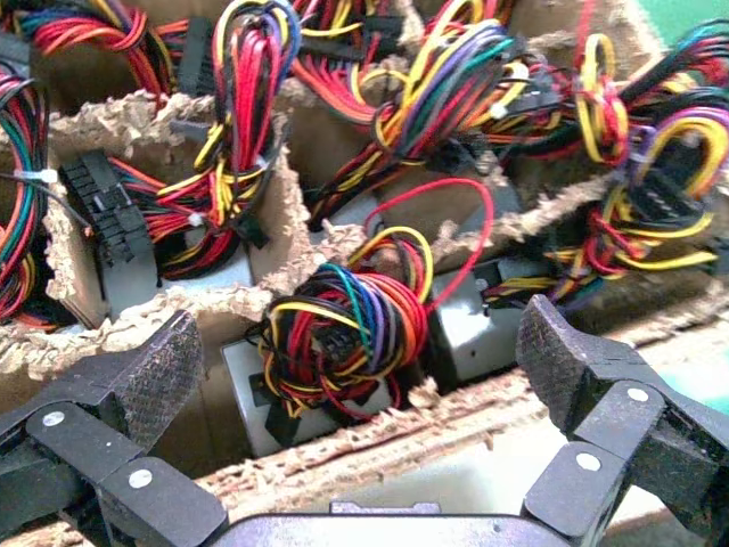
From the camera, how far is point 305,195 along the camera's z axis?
31.2cm

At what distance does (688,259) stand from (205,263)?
223 mm

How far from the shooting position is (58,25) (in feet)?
0.630

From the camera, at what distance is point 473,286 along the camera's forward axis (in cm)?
30.6

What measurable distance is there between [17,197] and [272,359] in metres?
0.126

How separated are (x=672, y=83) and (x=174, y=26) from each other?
244mm

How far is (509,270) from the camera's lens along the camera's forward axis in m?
0.309

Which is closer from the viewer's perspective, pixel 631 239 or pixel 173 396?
pixel 173 396

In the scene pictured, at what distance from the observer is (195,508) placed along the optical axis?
0.068 meters

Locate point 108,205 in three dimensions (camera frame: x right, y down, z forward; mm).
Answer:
(-113, -30, 210)

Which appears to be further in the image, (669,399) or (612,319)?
(612,319)

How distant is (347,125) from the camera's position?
0.261 m

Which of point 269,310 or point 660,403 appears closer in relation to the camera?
point 660,403

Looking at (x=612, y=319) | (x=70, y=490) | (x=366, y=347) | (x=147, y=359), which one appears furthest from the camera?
(x=612, y=319)

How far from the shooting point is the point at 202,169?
207mm

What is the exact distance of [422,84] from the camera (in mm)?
184

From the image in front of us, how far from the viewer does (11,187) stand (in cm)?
19.6

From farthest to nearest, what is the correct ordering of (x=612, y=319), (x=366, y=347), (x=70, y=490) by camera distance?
1. (x=612, y=319)
2. (x=366, y=347)
3. (x=70, y=490)

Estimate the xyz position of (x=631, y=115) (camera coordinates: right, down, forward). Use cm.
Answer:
(11.8, -7.0, 23.1)

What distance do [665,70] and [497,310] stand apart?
0.147 m

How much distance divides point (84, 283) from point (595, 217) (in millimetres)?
229

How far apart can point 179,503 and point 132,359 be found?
0.170ft

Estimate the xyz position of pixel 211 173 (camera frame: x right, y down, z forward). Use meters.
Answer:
(-0.067, -0.043, 0.211)
